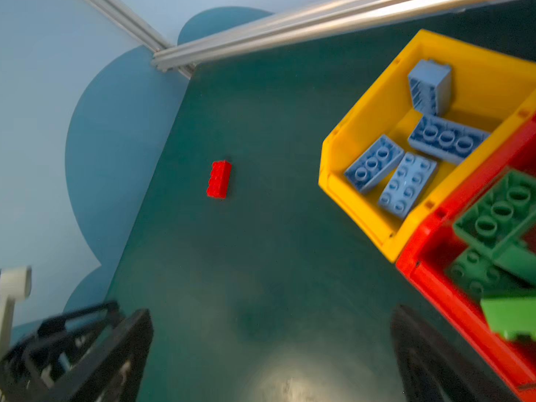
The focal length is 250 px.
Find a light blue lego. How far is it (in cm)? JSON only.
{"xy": [379, 161], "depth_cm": 28.4}
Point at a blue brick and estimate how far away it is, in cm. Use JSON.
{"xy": [448, 139], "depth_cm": 25.5}
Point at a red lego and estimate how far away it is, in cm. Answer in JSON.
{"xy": [217, 189], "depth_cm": 45.3}
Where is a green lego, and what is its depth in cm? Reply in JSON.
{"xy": [511, 205], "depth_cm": 19.1}
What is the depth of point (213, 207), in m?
0.476
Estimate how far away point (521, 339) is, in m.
0.174
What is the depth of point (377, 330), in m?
0.261
